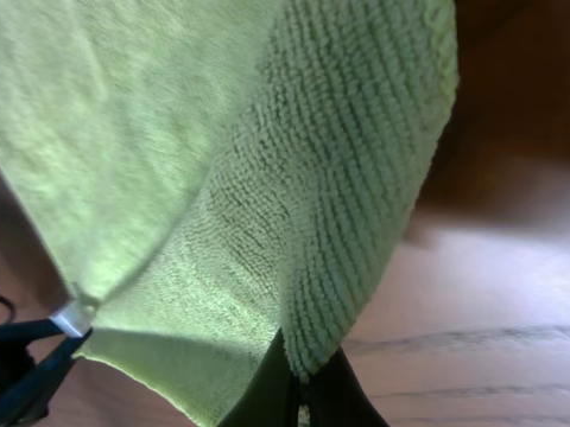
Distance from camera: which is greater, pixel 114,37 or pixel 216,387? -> Comparing pixel 216,387 and pixel 114,37, the more distant object is pixel 216,387.
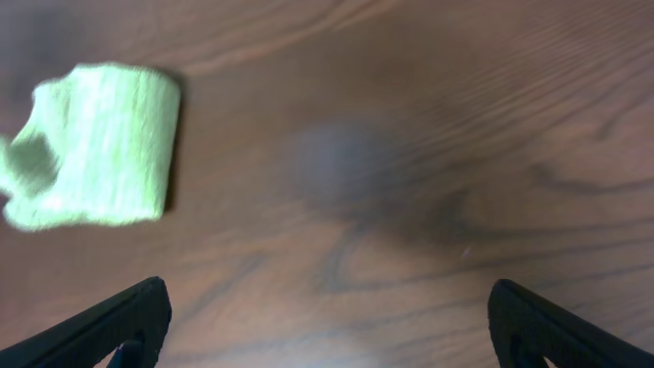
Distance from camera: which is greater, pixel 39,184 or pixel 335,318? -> Comparing pixel 335,318 and pixel 39,184, the more distant object is pixel 39,184.
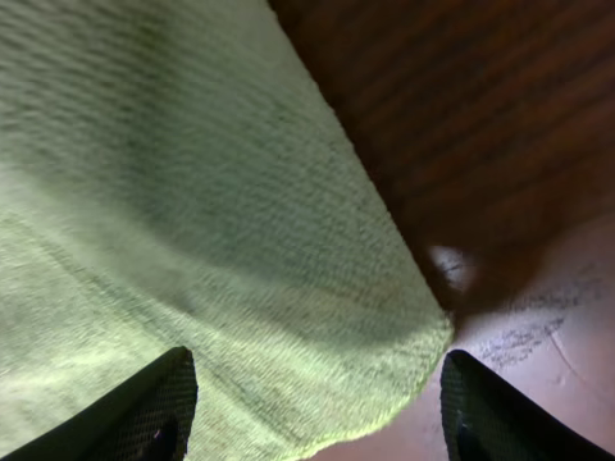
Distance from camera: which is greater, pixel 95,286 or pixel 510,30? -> Comparing pixel 510,30 and pixel 95,286, the more distant object is pixel 95,286.
